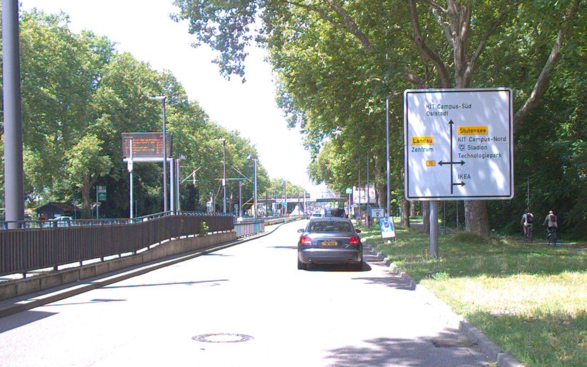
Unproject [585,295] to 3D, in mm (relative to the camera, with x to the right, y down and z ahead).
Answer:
(4613, 1687, 11049)

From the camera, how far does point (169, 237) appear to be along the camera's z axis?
2403cm

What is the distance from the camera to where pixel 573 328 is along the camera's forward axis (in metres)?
8.06

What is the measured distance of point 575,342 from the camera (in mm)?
7345

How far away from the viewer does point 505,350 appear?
24.7 feet

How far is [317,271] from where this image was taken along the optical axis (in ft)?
65.1

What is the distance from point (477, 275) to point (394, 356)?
764cm

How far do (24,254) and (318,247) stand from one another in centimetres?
815

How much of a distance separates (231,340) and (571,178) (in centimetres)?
3720

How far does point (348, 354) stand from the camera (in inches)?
316

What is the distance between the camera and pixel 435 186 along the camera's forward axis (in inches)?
854

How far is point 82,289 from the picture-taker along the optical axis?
13.8 metres

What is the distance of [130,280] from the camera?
16836 mm

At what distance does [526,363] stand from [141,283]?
36.3 feet

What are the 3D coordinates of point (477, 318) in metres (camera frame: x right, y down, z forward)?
(2.46, 1.71, 9.43)

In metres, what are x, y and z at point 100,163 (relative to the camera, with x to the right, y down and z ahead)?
(-21.24, -2.10, 81.35)

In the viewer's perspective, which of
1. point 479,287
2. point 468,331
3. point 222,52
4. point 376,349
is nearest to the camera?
point 376,349

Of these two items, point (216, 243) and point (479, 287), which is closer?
point (479, 287)

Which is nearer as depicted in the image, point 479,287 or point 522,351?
point 522,351

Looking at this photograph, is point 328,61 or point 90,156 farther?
point 90,156

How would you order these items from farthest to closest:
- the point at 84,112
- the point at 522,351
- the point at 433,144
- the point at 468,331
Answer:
1. the point at 84,112
2. the point at 433,144
3. the point at 468,331
4. the point at 522,351

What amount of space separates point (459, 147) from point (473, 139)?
0.48 meters

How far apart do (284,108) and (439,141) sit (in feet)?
181
